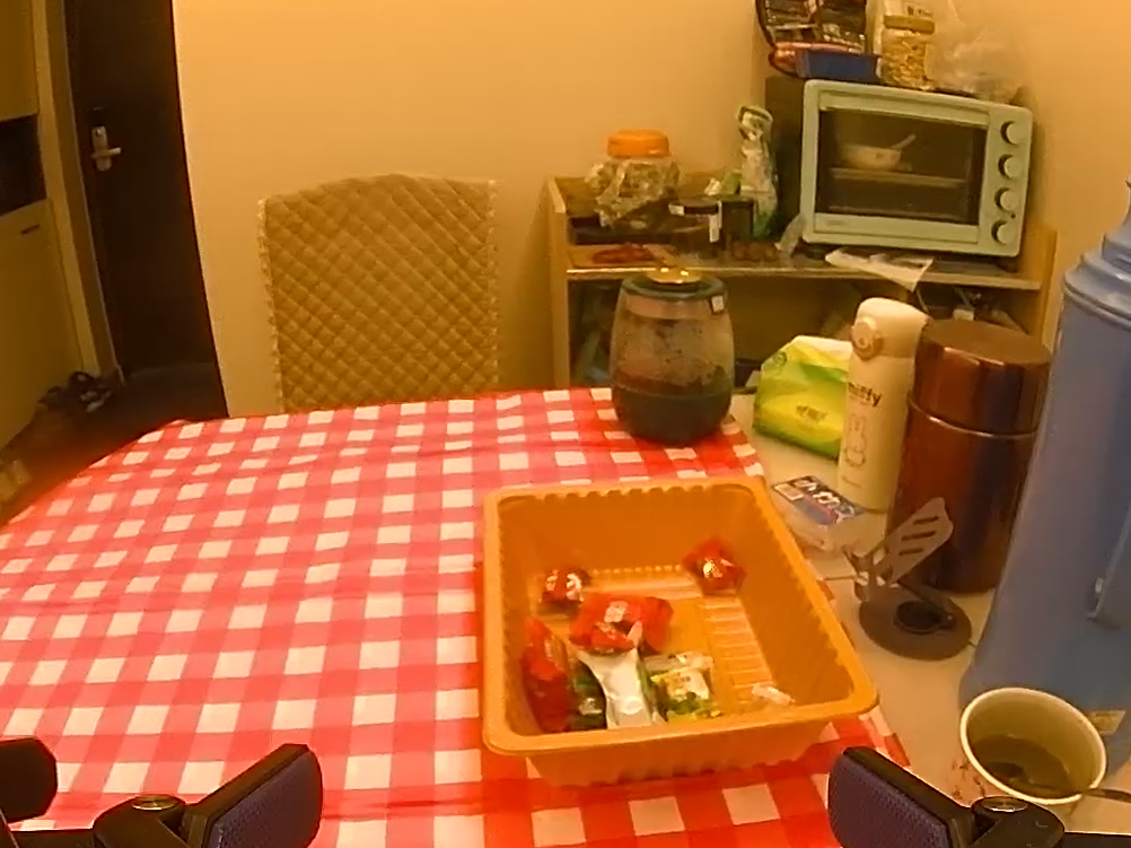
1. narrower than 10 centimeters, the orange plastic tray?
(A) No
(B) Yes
A
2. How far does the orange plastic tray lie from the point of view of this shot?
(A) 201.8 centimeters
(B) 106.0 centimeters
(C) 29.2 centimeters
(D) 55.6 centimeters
D
